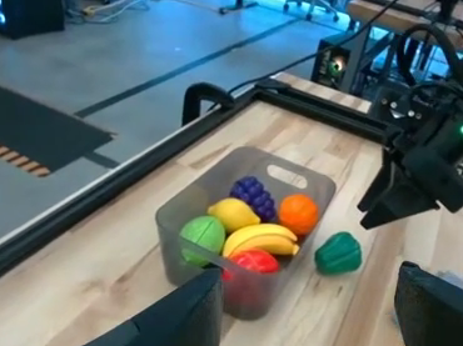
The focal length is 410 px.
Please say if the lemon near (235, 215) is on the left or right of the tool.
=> Left
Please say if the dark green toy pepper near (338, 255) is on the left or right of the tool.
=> Right
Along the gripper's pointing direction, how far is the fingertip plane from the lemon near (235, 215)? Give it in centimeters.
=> 35.7 cm
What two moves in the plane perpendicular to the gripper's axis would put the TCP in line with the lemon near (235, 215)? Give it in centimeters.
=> 5.2 cm left and 11.1 cm down
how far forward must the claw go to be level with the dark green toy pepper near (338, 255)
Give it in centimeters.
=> 32.6 cm
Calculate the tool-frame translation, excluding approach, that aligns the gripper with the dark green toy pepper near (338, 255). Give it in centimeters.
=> 6.8 cm right and 14.9 cm down
